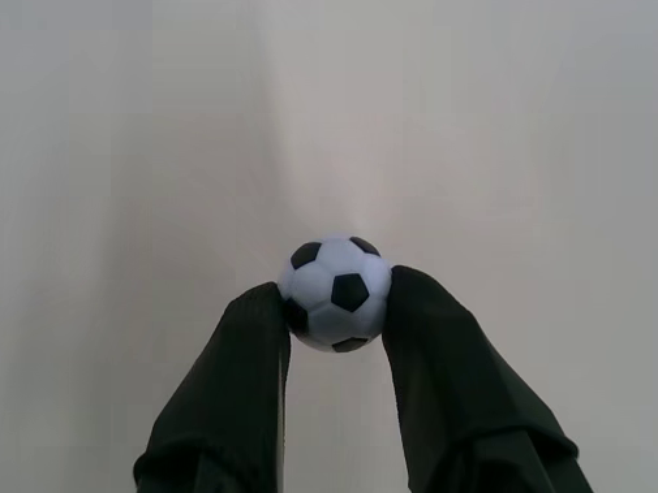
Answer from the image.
Question: Taking depth into account, what's the distance between the spot at pixel (379,277) and the glossy little soccer ball located at (335,290) (centimeters)?
Answer: 0.9 centimetres.

Question: camera distance: the spot at pixel (274,133) less than the spot at pixel (405,272)? Return a boolean.
Answer: False

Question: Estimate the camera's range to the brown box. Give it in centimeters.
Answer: Not in frame.

Question: Is the spot at pixel (474,332) located more distant from the camera compared to the spot at pixel (305,141)? Return a boolean.
Answer: False

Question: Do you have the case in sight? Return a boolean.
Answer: False

